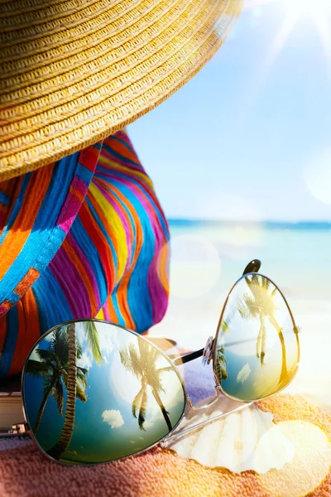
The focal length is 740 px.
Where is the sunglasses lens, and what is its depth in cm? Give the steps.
Location: (99, 393)
Edges: (23, 387), (184, 400)
Apparent span = √((184 − 23)² + (400 − 387)²) = 162 px
True span ≈ 5.9 cm
Distance = focal length × true span / apparent span = 740 × 5.9 / 162 = 27.0 cm
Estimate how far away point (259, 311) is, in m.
0.335
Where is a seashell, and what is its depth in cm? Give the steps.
Location: (232, 438)
Edges: (165, 441), (294, 448)
Apparent span = √((294 − 165)² + (448 − 441)²) = 129 px
True span ≈ 5.0 cm
Distance = focal length × true span / apparent span = 740 × 5.0 / 129 = 28.7 cm
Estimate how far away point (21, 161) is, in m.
0.236
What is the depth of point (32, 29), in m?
0.245
